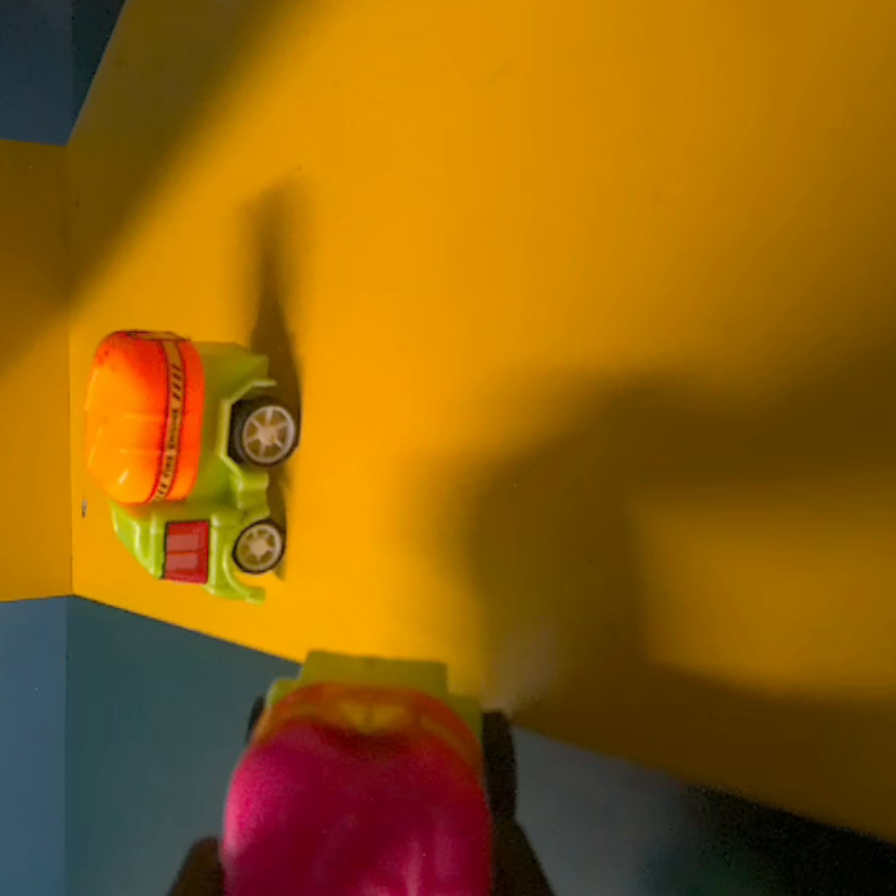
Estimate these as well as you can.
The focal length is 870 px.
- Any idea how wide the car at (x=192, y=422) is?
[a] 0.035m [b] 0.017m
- [a] 0.035m
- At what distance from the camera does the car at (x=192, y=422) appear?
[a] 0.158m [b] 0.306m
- [a] 0.158m
